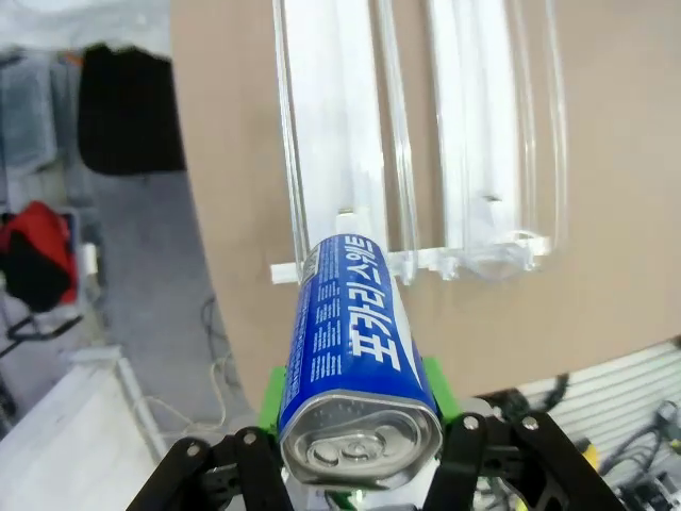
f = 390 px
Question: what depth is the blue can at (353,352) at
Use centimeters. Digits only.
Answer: 12.2

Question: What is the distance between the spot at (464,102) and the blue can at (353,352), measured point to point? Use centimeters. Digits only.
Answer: 24.8

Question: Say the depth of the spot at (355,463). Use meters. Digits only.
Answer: 0.114

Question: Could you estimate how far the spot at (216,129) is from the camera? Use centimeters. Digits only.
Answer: 29.8

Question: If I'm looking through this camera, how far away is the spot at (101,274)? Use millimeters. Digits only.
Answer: 1276

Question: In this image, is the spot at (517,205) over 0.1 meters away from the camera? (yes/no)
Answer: Yes

